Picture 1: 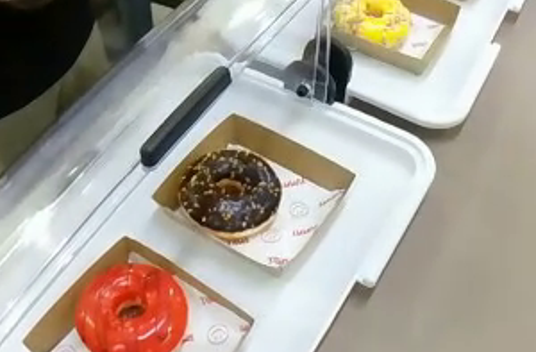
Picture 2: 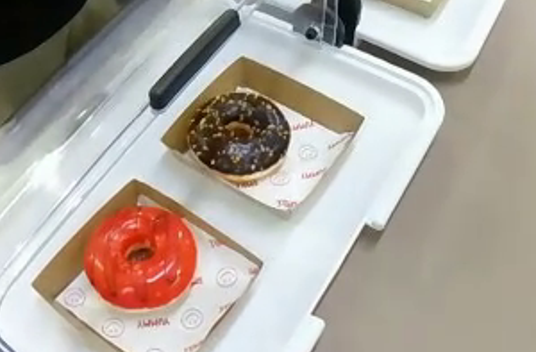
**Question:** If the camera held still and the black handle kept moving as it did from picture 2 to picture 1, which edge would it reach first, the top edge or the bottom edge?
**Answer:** The bottom edge.

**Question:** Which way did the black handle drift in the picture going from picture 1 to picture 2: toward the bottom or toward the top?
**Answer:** Toward the top.

